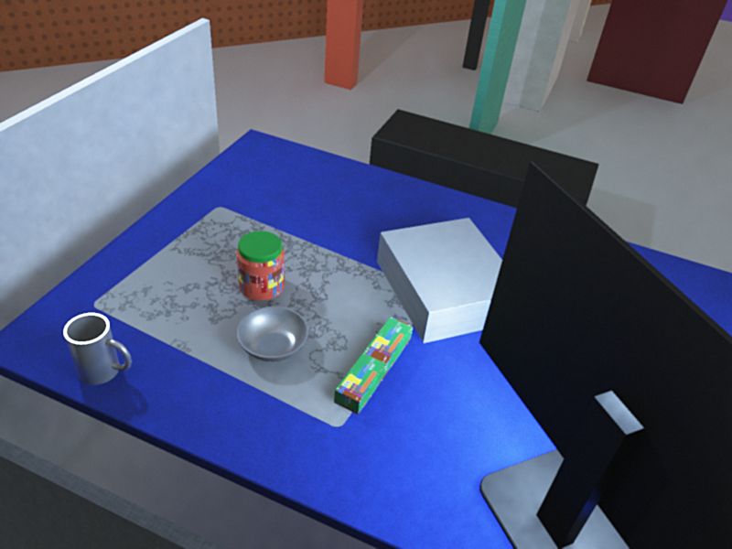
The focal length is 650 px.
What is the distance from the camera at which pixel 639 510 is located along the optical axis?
0.758 meters

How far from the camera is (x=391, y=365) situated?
44.06 inches

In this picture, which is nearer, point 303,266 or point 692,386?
point 692,386

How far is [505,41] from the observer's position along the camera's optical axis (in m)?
2.590

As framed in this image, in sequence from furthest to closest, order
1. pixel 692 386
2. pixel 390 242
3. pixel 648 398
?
pixel 390 242 > pixel 648 398 > pixel 692 386

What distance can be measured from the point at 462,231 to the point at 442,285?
17.4cm

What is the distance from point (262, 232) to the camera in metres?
1.204

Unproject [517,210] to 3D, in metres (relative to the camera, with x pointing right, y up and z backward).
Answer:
(0.201, 0.084, -0.858)

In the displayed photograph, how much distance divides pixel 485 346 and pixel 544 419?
0.512 ft

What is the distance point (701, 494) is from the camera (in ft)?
2.178

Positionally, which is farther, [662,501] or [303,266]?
[303,266]

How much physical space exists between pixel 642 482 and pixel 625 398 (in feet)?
0.326

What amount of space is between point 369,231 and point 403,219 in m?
0.094

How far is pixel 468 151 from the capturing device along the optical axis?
7.756 ft

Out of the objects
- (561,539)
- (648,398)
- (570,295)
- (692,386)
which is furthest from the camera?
(561,539)

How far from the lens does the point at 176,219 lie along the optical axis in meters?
1.390

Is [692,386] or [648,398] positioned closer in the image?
[692,386]

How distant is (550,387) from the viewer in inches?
34.37

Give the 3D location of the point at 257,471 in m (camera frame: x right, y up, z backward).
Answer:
(-0.160, -0.290, -0.953)

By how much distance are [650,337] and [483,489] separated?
385 mm

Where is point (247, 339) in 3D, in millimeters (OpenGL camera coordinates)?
(-207, -113, -1131)

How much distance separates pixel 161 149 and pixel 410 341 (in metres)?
0.812

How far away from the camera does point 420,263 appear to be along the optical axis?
1.220m
